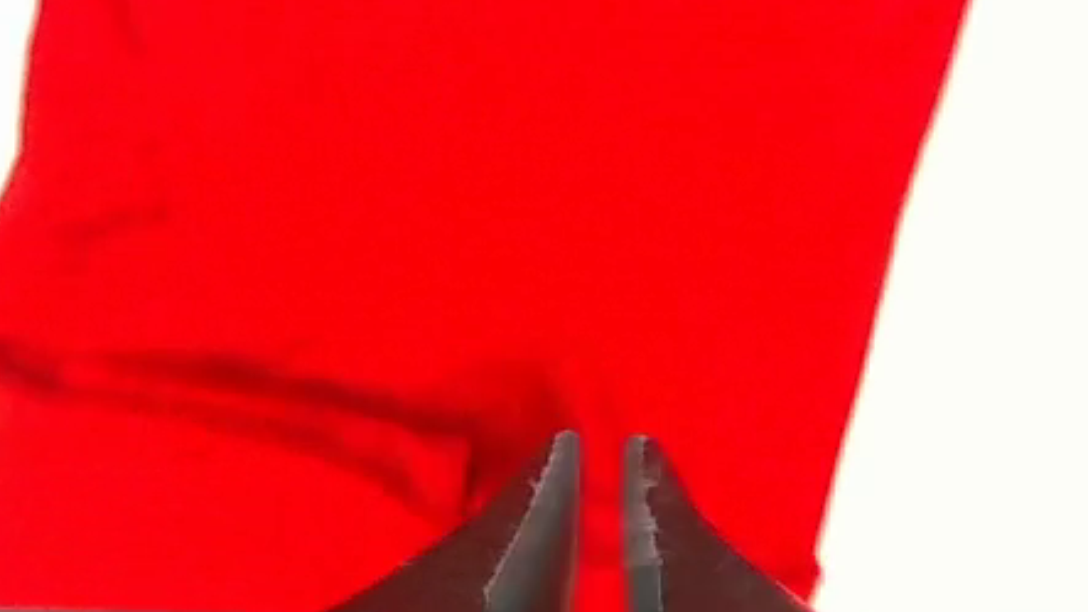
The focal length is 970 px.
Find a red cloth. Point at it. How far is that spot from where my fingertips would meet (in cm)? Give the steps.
Where the fingertips would meet: pixel (598, 461), depth ≈ 14.9 cm
Red cloth: pixel (482, 94), depth ≈ 22.1 cm
Forward = object depth - fingertip depth = 22.1 - 14.9 = 7.2 cm
Right of the fingertips ≈ -3.0 cm
Down from the fingertips ≈ -7.6 cm
Straight-line distance = sqrt(forward^2 + right^2 + down^2) = sqrt(7.2^2 + (-3.0)^2 + (-7.6)^2) = 10.9 cm
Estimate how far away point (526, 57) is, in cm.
22.2
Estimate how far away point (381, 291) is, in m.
0.22
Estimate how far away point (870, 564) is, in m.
0.24
